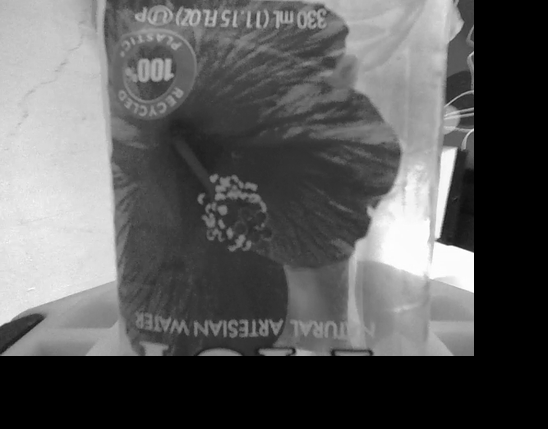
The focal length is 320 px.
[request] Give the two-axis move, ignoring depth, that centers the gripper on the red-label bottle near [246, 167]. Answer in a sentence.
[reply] Getting the TCP in line with the red-label bottle near [246, 167] takes 0.4 cm to the left and 4.6 cm up.
